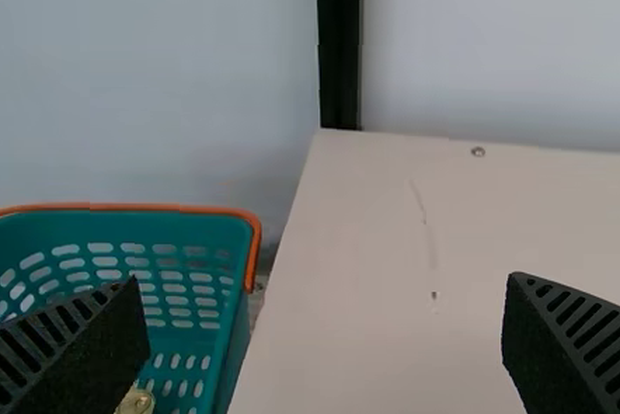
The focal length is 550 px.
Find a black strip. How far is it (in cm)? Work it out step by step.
Position in the image: (333, 98)
Edges: (319, 42), (361, 42)
Apparent span = 361 - 319 = 42 px
Real span ≈ 4.0 cm
Distance from the camera = focal length * real span / apparent span = 550 * 4.0 / 42 = 52.4 cm
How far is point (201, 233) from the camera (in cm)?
56.2
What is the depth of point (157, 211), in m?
0.556
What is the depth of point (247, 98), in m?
0.610
